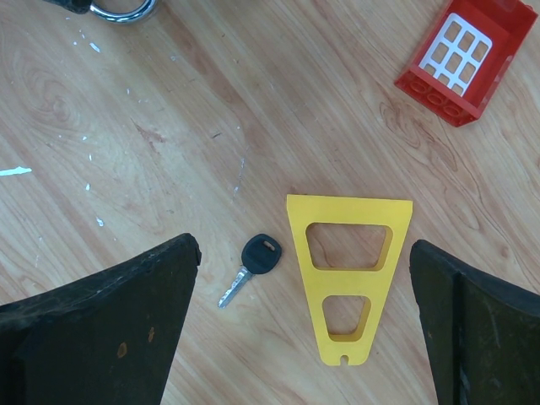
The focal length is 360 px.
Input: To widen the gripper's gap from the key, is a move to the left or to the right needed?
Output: Right.
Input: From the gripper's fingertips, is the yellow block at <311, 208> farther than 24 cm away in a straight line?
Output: No.
